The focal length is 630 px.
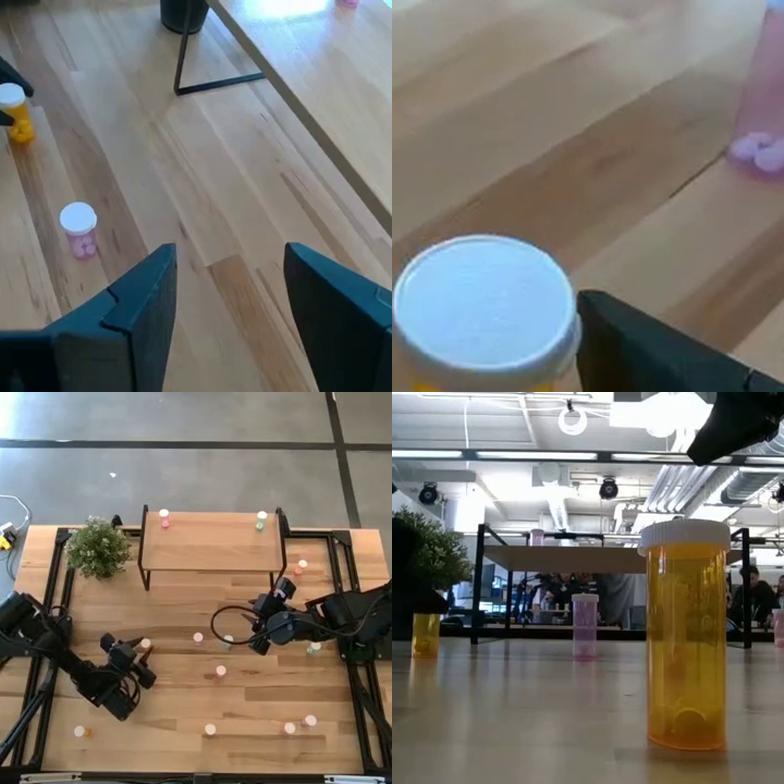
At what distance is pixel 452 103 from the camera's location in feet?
0.797

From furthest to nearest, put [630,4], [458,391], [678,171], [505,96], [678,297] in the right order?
[630,4], [505,96], [678,171], [678,297], [458,391]

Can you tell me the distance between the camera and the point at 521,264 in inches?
3.61

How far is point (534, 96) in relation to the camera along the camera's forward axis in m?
0.253

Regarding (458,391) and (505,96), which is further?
(505,96)

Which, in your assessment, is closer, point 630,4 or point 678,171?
point 678,171

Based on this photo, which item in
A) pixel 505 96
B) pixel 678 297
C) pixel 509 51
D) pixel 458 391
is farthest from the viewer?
pixel 509 51

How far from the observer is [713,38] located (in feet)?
0.992

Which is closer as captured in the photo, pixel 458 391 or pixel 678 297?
pixel 458 391

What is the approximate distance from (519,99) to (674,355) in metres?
0.179

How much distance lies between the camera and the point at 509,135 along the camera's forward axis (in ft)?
0.753

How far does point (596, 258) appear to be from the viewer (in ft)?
0.610

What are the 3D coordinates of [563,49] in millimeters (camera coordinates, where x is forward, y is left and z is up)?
(284, 12, 64)

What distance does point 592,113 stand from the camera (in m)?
0.246

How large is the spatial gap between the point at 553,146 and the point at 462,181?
0.037 metres

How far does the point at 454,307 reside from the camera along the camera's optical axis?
0.085m

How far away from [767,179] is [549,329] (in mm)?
152

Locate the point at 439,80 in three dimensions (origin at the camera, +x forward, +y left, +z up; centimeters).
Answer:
(25.5, 6.1, 4.8)

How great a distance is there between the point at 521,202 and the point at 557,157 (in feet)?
0.090

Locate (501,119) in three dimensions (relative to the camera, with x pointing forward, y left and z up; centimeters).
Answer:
(23.7, 3.3, 2.9)

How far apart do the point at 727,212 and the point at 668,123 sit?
5.0cm

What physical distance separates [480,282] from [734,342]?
0.098 meters

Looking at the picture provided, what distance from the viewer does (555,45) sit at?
287mm
